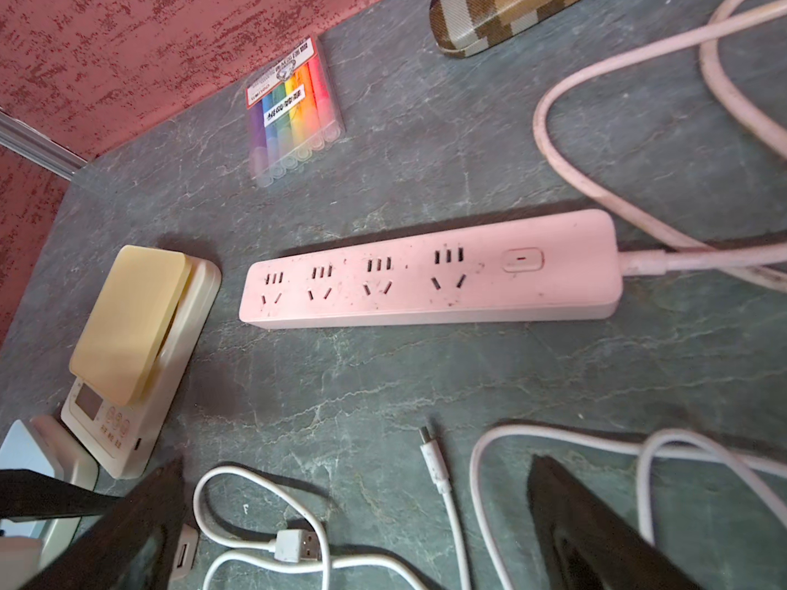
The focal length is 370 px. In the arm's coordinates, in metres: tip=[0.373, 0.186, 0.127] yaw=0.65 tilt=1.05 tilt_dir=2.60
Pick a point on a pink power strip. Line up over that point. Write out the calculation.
Pink power strip: at (430, 272)
Where the gripper would land: (478, 479)
Error right in the picture ≈ -0.005 m
Error up in the picture ≈ 0.094 m
Picture right, in the arm's axes = (cos(yaw), sin(yaw)) = (cos(0.65), sin(0.65)) = (0.796, 0.605)
Picture up, in the arm's axes = (-sin(yaw), cos(yaw)) = (-0.605, 0.796)
Move = error right × picture right + error up × picture up = -0.005 × (0.796, 0.605) + 0.094 × (-0.605, 0.796) = (-0.061, 0.072) m
New position = tip + move = (0.373, 0.186) + (-0.061, 0.072) = (0.312, 0.258) m
Length of the move = √((-0.061)² + 0.072²) = 0.094 m
Lined up before the move (within 0.02 m)? 0.094 ≥ 0.02, so no
